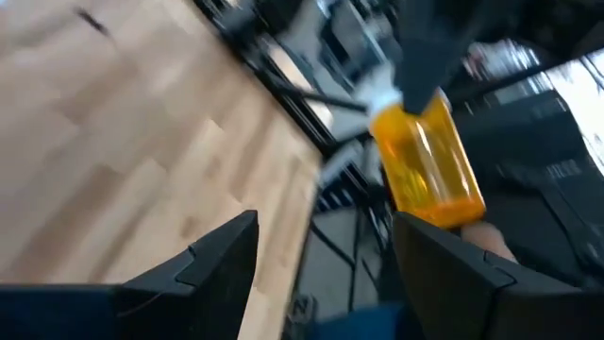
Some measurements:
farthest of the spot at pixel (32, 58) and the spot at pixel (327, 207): The spot at pixel (327, 207)
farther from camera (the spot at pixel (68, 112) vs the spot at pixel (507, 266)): The spot at pixel (68, 112)
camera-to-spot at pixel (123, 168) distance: 42 centimeters
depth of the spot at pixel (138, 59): 48 centimeters
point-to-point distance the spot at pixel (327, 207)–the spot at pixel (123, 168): 69 centimeters
